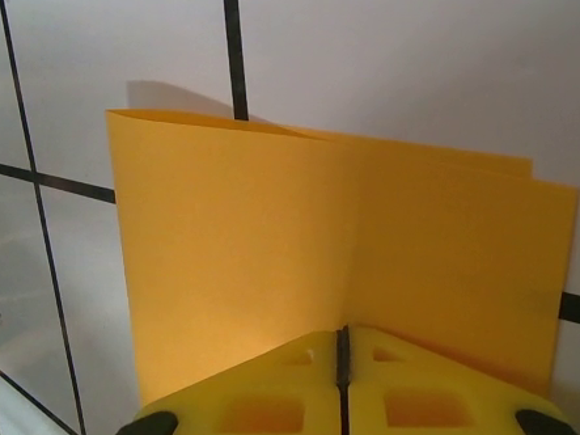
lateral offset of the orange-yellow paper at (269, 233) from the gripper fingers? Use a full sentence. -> Laterally, the orange-yellow paper at (269, 233) lies away from the gripper tips by 1.4 cm to the left.
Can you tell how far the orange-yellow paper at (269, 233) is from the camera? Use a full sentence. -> The depth at the orange-yellow paper at (269, 233) is 9.7 cm.
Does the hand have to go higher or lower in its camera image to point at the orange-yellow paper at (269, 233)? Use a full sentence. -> Seen from the hand camera, aiming at the orange-yellow paper at (269, 233) calls for a shift up.
